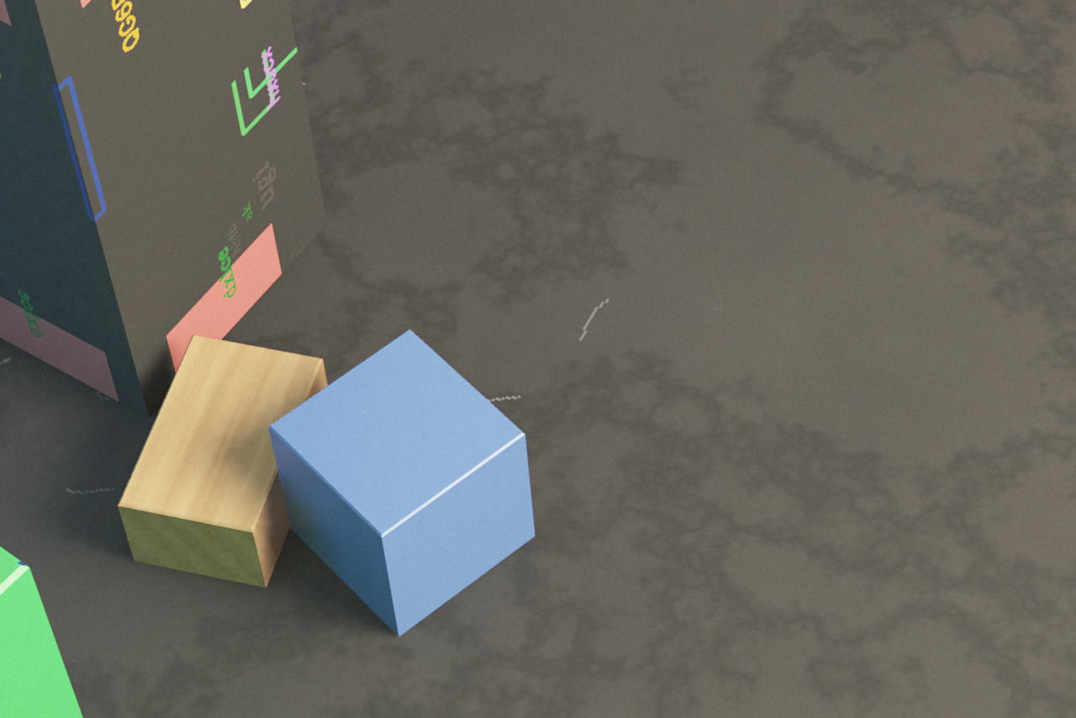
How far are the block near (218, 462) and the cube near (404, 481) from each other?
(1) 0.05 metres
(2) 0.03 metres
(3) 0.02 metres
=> 1
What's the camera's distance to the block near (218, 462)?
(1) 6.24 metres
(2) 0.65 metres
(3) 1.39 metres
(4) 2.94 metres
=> 2
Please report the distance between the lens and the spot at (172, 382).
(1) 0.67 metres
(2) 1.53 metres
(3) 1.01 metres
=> 1
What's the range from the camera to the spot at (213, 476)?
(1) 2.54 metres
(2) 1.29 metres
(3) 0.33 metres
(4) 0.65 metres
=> 4
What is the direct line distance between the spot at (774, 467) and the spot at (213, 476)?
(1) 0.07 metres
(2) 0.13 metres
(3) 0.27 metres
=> 2
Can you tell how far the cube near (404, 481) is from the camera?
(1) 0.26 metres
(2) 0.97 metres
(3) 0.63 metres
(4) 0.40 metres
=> 3
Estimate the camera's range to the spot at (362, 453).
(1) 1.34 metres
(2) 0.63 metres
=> 2
